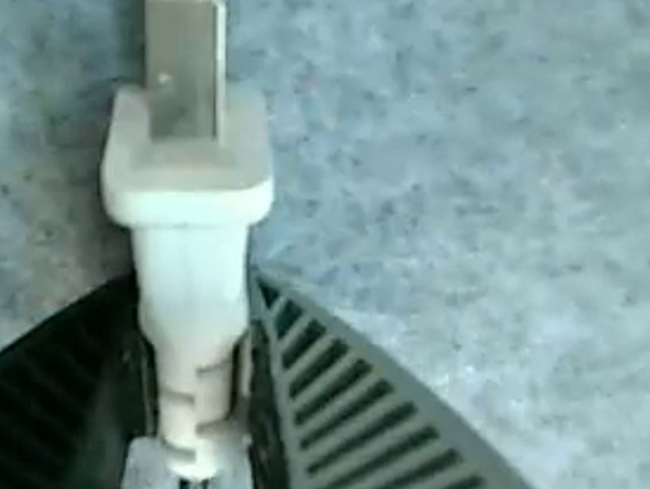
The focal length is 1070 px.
From where the camera stands, is the spot at pixel (534, 141) or the white two-prong plug located at (186, 167) closer?

the white two-prong plug located at (186, 167)

I'd like the distance from the camera to the spot at pixel (238, 179).

roughly 106 mm

Based on this photo, what's the distance between the white two-prong plug located at (186, 167) and the spot at pixel (238, 179)?

roughly 5 mm

